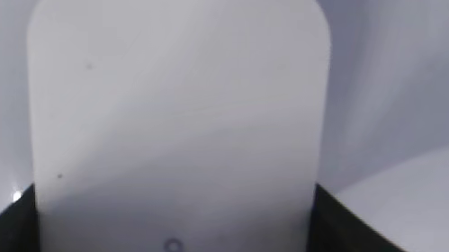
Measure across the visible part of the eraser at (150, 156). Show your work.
Physical size ≈ 6.0 cm
Endpoints: (33, 156), (318, 156)
Apparent size = 318 − 33 = 285 px
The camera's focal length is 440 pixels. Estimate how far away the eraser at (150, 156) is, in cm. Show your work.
Distance = focal length × physical size / apparent size = 440 × 6.0 / 285 = 9.3 cm
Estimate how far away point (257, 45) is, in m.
0.088
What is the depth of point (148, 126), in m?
0.091
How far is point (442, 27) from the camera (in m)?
0.102
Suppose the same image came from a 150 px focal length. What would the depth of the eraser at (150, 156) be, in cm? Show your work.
Distance = focal length × physical size / apparent size = 150 × 6.0 / 285 = 3.2 cm
